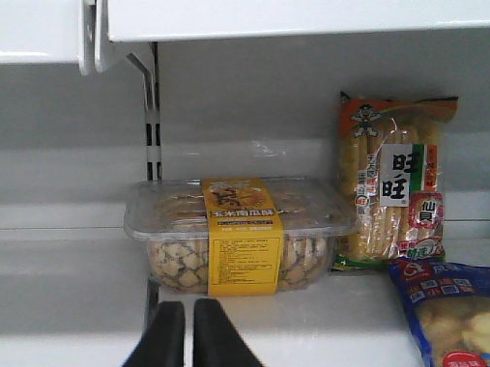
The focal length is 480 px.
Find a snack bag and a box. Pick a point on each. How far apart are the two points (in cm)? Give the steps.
Snack bag: at (389, 137), depth ~ 55.5 cm
Box: at (165, 214), depth ~ 51.4 cm
Gap across the image ~ 27.2 cm
Depth gap = 55.5 - 51.4 = 4.1 cm
Distance = sqrt(gap across the image**2 + depth gap**2) = sqrt(27.2**2 + 4.1**2) = 27.5 cm
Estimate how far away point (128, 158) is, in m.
0.618
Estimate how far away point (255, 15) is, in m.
0.201
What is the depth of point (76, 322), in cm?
48.4
